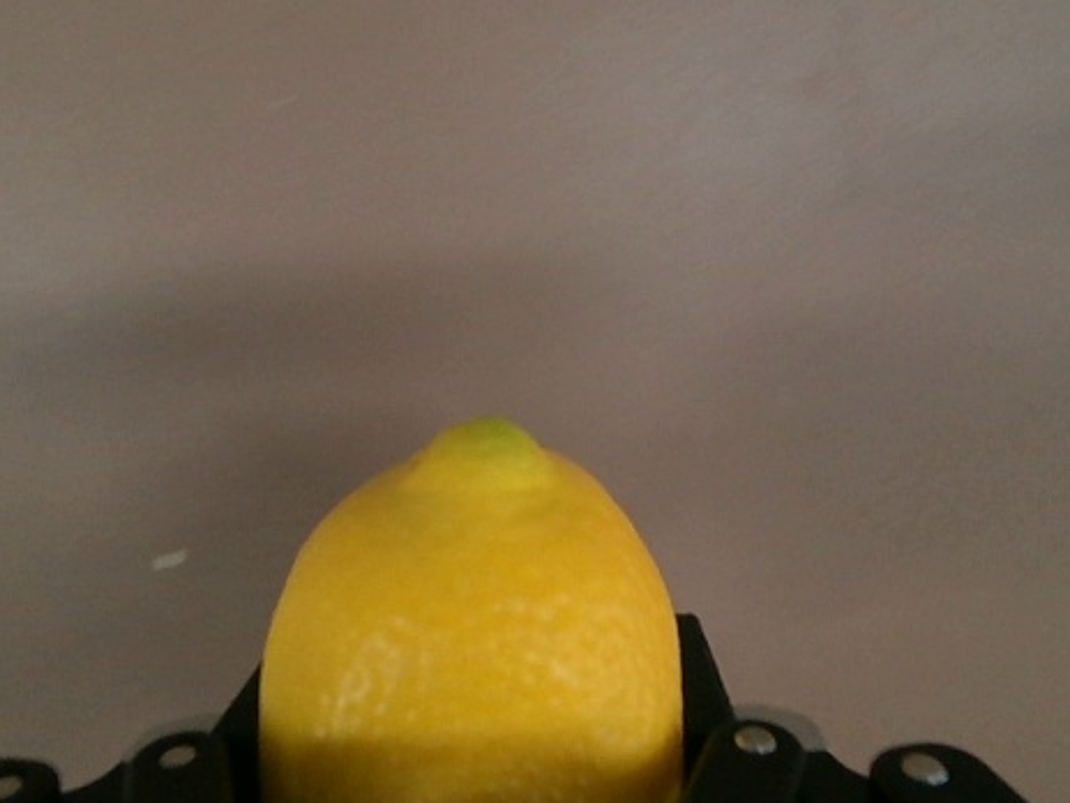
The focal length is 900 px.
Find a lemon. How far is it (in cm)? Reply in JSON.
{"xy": [469, 718], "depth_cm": 10.7}
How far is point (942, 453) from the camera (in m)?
0.272
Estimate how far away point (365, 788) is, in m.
0.105
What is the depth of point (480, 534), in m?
0.124
